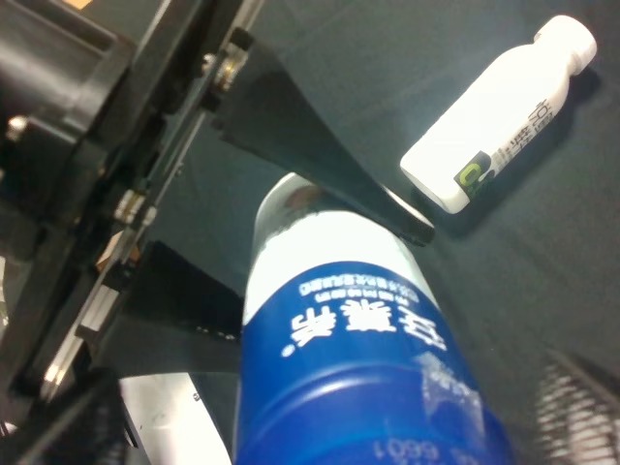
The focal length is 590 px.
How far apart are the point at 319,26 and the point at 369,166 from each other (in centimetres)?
14.4

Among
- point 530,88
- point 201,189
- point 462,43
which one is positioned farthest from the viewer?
point 201,189

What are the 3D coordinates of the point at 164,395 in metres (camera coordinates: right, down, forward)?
(-0.173, 0.190, 0.696)

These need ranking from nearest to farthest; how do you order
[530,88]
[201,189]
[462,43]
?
1. [530,88]
2. [462,43]
3. [201,189]

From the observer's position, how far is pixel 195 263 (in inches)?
19.91

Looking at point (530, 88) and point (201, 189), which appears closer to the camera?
point (530, 88)

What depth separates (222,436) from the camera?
46.1cm

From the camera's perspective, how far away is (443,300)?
1.386 feet

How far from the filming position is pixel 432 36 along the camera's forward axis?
474 millimetres

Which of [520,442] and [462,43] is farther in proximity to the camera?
[462,43]

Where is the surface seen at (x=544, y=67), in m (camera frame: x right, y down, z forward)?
(0.150, -0.107, 0.384)

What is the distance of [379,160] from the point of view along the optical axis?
46.3cm

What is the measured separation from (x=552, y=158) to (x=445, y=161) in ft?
0.265

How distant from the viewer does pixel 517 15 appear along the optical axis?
0.451m

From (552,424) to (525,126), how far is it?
19.3 centimetres

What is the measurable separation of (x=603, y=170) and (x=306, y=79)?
0.805 ft

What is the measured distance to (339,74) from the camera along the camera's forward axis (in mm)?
499

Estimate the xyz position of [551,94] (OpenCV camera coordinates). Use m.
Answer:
(0.154, -0.090, 0.384)

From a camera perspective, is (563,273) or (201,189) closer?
(563,273)

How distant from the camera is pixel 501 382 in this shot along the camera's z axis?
39.9 cm

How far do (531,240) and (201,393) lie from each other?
278 millimetres

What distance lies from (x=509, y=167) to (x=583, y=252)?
7.6 centimetres

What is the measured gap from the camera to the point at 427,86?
18.24 inches
